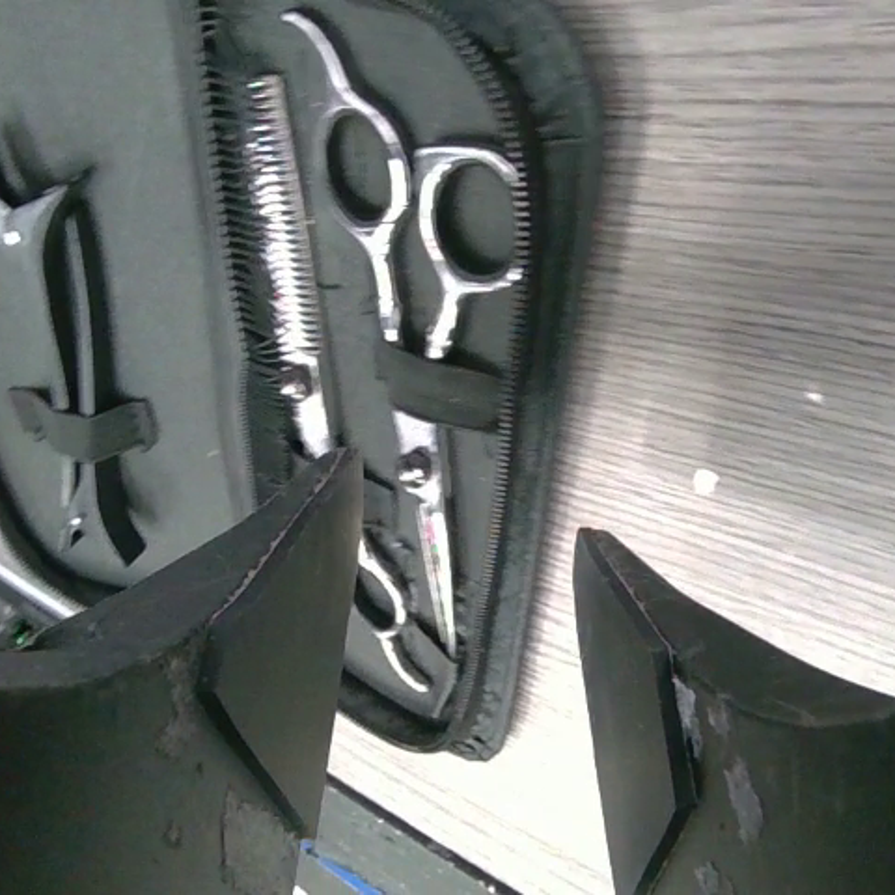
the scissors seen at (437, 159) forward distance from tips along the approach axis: 55 millimetres
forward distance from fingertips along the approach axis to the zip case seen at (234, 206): 82 millimetres
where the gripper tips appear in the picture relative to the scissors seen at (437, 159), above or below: below
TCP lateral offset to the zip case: left 53 millimetres
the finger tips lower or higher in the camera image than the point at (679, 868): higher
